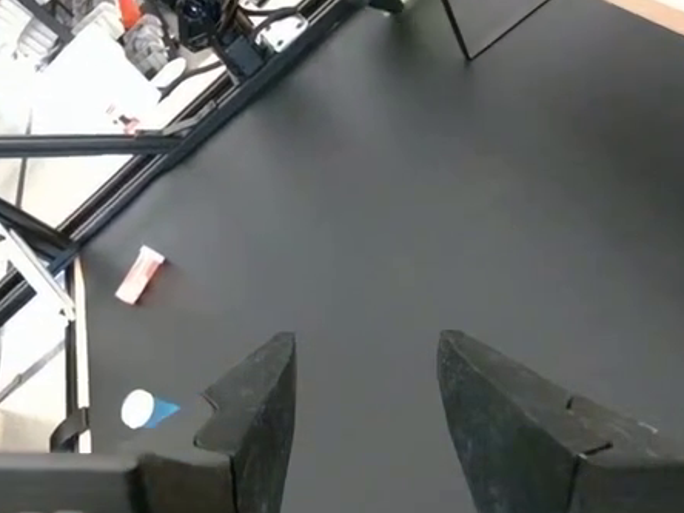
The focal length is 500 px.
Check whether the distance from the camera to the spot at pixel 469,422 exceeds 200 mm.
nope
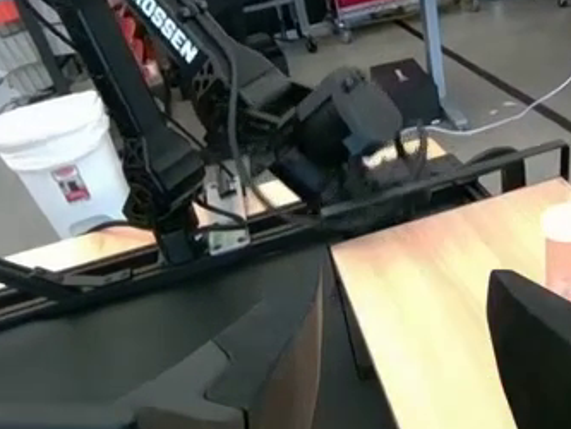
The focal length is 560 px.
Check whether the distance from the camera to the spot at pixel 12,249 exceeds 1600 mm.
yep
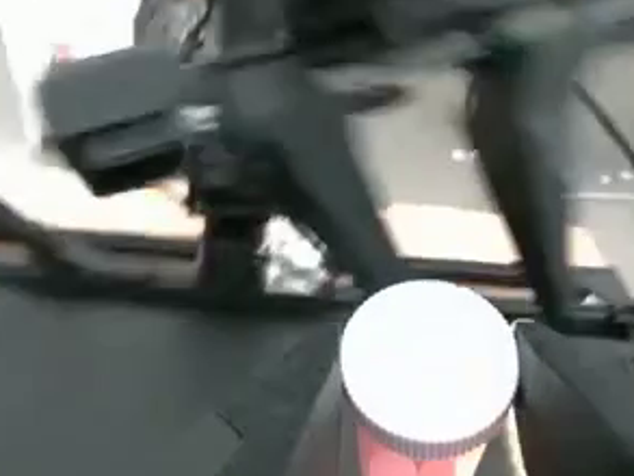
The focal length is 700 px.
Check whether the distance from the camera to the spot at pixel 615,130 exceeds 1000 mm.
yep
